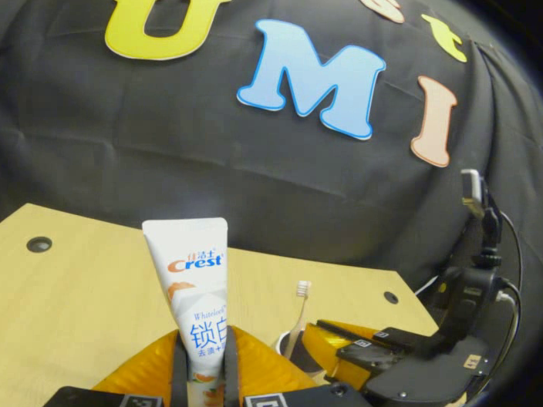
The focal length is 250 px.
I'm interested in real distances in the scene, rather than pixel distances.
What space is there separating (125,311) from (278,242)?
0.551 meters

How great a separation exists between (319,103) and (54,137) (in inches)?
32.19

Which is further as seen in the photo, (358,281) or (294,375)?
(358,281)

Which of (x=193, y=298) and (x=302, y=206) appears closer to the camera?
(x=193, y=298)

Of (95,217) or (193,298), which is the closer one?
(193,298)

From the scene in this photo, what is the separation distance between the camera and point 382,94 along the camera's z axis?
68.2 centimetres

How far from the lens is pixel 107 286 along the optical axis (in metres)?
0.355

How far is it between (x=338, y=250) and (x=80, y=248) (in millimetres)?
806

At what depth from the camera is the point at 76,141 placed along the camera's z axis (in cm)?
54.6

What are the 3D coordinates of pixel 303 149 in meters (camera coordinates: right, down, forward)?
(0.099, -0.178, 0.707)

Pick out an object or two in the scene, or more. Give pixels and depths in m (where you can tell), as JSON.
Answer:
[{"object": "toothbrush", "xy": [295, 336]}, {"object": "white toothpaste tube", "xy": [196, 282], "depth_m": 0.092}, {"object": "wooden table", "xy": [20, 321], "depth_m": 0.177}]

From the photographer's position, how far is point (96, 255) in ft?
1.377

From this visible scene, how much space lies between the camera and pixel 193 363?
0.092 meters

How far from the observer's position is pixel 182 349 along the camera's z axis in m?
0.097

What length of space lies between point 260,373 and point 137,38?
32.87 inches

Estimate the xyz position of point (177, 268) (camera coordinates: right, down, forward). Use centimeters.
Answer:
(-3.6, 2.9, 8.8)

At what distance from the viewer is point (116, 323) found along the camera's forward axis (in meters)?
0.283

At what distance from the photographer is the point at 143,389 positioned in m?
0.057
